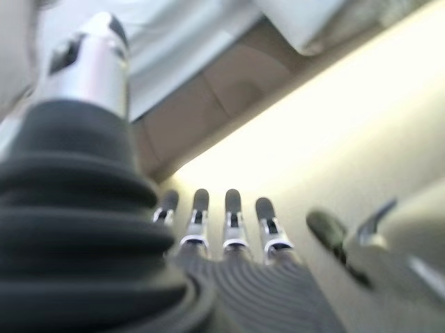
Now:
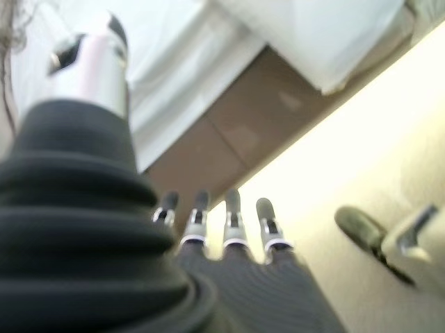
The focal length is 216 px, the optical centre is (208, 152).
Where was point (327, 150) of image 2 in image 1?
[306, 122]
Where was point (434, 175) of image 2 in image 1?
[396, 149]
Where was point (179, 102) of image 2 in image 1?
[179, 55]
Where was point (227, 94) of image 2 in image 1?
[222, 55]
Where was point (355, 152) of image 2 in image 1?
[330, 125]
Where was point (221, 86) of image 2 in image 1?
[218, 47]
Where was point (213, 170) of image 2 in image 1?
[199, 119]
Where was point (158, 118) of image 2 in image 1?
[159, 66]
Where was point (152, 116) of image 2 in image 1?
[154, 64]
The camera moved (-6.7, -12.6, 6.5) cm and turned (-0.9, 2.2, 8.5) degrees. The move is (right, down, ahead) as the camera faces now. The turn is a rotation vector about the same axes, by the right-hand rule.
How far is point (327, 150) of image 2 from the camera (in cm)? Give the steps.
Match in image 1: (306, 122)
Lens distortion: small
Without the rotation = (306, 122) rotated by (0.9, -2.2, -8.5) degrees = (291, 106)
Parallax in y = 106 - 150 = -44 px
Pixels from centre = 106 - 152 = -46 px
Depth = (focal length * move down - pixels from centre * move ahead) / parallax = (216 * (-12.6) - (-46) * 6.5) / (-44) = (-2721.6 - (-299)) / (-44) = -2422.6 / (-44) = 55.1 cm
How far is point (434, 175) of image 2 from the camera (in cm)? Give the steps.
Match in image 1: (396, 149)
Lens distortion: too large to triangulate
Depth: about 47.4 cm
